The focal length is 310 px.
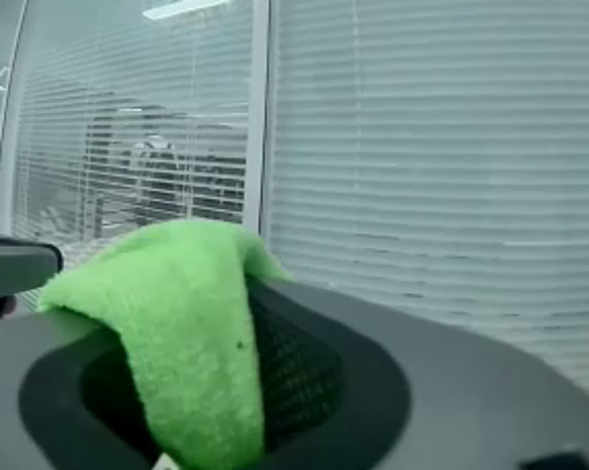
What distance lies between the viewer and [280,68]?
0.511 metres

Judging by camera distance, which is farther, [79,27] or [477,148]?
[79,27]

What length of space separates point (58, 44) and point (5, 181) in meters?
0.605

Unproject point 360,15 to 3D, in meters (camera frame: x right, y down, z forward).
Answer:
(0.133, -0.362, 0.452)

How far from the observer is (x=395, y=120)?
0.481 m

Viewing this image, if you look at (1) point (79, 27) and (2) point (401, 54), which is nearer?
(2) point (401, 54)

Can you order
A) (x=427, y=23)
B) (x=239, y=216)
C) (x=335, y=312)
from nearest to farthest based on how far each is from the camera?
(x=335, y=312)
(x=427, y=23)
(x=239, y=216)

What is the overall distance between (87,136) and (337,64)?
0.683 meters

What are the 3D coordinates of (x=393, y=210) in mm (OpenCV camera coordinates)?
(158, -34, 514)

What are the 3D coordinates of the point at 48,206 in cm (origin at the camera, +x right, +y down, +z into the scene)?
(-76.6, -3.9, 80.6)

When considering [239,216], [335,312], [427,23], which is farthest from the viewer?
[239,216]

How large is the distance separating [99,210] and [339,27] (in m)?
0.721

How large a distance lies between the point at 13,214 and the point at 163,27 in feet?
3.057

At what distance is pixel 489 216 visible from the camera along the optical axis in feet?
1.550

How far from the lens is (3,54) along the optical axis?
31.73 inches

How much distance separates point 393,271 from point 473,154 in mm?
219

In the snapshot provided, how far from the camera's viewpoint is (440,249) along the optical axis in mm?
505

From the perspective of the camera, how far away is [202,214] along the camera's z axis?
24.43 inches

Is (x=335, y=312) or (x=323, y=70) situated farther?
(x=323, y=70)

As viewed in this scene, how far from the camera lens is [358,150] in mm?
509

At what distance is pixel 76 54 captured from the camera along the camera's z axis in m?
0.663

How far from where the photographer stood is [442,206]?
49.0 centimetres

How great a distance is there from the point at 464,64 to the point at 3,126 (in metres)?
1.474
